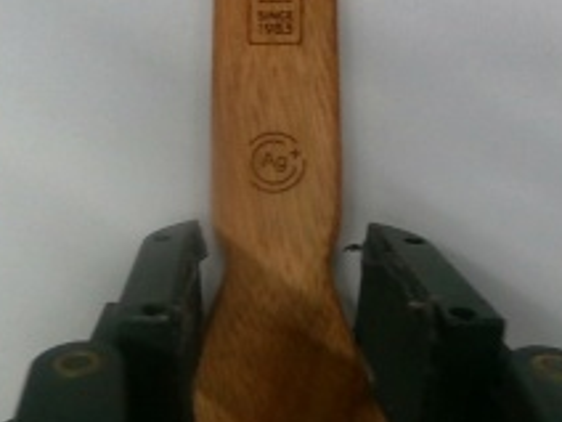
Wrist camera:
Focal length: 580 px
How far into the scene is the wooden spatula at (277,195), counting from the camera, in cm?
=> 9.5 cm
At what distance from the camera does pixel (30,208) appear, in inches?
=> 4.4 in
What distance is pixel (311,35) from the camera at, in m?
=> 0.119 m
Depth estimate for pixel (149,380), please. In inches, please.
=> 2.8 in
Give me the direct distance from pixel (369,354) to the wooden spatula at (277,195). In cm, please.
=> 2.9 cm
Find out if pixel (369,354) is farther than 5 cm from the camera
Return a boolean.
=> True
